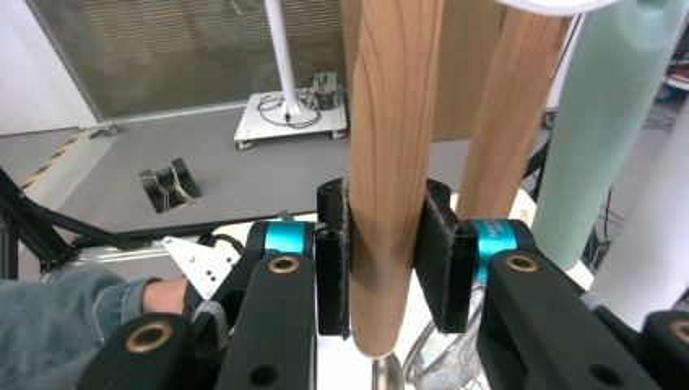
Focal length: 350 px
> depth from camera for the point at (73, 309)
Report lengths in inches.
15.7 inches
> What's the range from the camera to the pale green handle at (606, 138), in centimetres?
12.1 centimetres
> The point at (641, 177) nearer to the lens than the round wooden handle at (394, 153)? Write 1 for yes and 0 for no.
0
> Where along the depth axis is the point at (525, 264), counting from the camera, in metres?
0.071 metres
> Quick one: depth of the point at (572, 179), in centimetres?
13.9 centimetres
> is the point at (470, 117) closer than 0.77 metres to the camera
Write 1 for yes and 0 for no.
0
